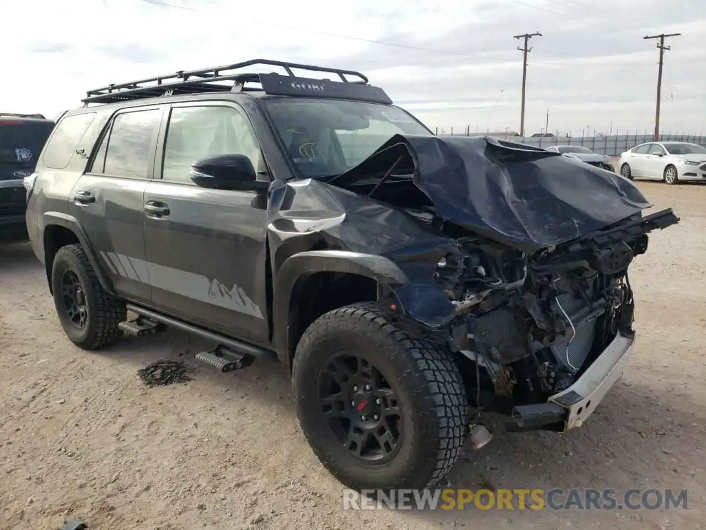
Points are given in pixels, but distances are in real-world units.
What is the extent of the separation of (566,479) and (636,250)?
154cm

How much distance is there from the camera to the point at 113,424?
3859mm

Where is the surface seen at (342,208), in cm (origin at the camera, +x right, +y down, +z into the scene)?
(-5, -27, 297)

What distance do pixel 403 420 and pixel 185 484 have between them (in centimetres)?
127

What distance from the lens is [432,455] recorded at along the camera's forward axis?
268cm

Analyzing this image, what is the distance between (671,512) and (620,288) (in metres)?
1.39

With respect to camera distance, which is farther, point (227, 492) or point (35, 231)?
point (35, 231)

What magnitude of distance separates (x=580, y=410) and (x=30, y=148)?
342 inches

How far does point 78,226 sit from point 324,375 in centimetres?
287

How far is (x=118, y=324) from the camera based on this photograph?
193 inches

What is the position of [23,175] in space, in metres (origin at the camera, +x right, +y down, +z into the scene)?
(-4.67, -1.26, 8.59)

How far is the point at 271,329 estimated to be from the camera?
3467mm

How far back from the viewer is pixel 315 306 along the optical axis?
3371 millimetres

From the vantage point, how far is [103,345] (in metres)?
5.13

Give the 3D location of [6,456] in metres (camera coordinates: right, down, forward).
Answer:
(-2.01, 1.11, 3.51)

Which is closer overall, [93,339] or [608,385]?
[608,385]

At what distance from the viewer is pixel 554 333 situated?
2.94 metres

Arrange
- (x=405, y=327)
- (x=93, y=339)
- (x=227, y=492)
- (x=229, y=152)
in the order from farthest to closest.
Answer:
(x=93, y=339) > (x=229, y=152) > (x=227, y=492) > (x=405, y=327)

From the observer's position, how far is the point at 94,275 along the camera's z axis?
4930 mm

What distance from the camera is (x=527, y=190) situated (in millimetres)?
3217

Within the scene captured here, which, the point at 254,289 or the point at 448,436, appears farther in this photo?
the point at 254,289

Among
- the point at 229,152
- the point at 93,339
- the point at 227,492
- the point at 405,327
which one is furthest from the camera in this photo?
the point at 93,339

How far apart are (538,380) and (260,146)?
1.99m
